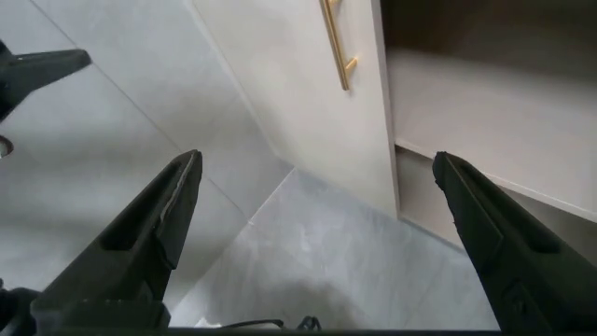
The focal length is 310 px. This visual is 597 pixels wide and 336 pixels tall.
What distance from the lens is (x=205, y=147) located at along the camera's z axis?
2.558ft

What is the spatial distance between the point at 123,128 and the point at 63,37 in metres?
0.18

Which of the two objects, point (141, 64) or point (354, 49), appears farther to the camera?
point (141, 64)

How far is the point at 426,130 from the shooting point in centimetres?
51.6

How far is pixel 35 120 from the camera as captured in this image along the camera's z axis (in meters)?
0.51

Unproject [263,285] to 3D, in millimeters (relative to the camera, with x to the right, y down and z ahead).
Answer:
(-95, 345, 893)

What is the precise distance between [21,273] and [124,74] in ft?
1.45

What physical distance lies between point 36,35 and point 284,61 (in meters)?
0.38

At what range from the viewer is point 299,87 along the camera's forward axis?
0.54 meters

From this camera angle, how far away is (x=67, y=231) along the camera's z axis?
0.62 metres

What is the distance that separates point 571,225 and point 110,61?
0.94 meters

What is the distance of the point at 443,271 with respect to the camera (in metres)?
0.76

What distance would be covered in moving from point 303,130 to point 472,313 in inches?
22.30

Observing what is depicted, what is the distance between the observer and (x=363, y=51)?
1.220ft

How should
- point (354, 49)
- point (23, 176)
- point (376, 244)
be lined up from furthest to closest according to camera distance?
point (376, 244) > point (23, 176) > point (354, 49)

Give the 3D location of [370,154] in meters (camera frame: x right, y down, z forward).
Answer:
(0.140, -0.024, 0.572)

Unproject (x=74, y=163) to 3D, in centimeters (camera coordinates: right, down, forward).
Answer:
(-42.1, -0.7, 57.6)

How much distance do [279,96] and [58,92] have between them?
38.6cm

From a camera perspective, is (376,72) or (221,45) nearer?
(376,72)

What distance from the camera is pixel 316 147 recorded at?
2.361 feet

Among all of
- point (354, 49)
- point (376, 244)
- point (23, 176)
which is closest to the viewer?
point (354, 49)

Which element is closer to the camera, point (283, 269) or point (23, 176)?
point (23, 176)

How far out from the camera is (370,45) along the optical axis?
1.171 ft
